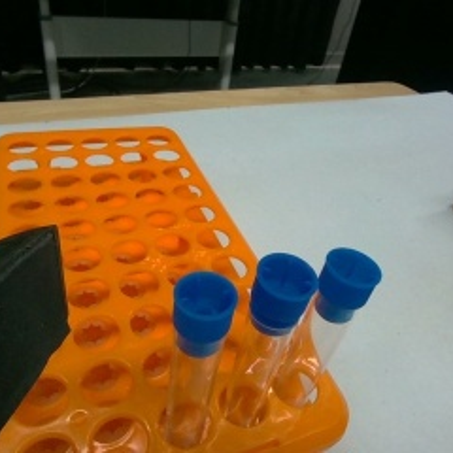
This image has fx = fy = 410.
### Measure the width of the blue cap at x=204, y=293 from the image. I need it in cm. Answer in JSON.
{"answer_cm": 1.4}

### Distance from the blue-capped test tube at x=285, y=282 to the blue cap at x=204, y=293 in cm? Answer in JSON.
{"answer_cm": 2.2}

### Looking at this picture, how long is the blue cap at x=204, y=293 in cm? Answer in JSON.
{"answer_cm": 2.2}

